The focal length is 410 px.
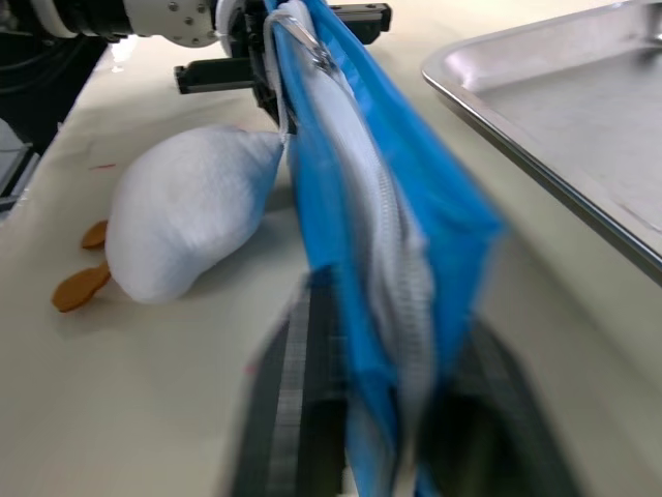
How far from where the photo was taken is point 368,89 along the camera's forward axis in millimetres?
114

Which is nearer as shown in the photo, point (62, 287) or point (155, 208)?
point (155, 208)

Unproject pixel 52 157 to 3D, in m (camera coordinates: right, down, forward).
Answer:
(-0.192, -0.060, 0.277)

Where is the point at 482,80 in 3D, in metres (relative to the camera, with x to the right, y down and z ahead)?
(0.097, -0.105, 0.258)

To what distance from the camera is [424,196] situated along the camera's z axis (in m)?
0.078

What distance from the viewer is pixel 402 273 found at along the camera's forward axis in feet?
0.222

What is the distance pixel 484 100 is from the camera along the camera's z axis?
0.806ft

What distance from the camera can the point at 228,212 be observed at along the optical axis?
0.148 meters

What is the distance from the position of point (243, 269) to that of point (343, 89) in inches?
3.36

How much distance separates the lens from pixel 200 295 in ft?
0.531

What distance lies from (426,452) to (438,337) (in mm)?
19

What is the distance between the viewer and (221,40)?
22.2 centimetres

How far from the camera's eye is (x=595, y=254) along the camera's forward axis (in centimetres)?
14.9

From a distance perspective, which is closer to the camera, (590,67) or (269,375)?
(269,375)

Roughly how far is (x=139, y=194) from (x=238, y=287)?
50 mm

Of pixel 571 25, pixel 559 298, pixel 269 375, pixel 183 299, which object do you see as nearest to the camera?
pixel 269 375

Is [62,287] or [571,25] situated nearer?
[62,287]

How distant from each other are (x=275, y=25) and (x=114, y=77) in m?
0.314

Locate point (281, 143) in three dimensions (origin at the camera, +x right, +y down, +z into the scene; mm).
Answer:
(-21, -44, 175)

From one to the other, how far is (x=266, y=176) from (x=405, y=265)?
4.25 inches

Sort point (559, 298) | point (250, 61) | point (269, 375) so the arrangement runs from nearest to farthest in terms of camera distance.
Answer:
point (269, 375)
point (559, 298)
point (250, 61)

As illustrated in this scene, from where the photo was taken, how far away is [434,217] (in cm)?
7.3

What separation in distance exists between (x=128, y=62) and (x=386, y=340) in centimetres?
45.8
